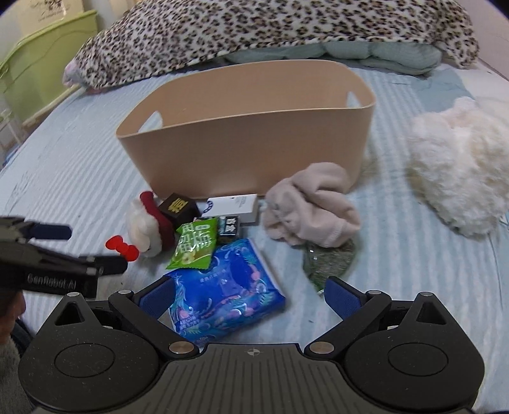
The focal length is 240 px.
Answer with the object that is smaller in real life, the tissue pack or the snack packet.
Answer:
The snack packet
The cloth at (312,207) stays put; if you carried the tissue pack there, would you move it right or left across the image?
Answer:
Right
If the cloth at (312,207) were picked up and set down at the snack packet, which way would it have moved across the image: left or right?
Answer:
Left
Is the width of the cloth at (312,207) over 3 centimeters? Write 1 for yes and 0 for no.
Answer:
1
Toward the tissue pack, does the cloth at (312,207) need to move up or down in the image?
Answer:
Down
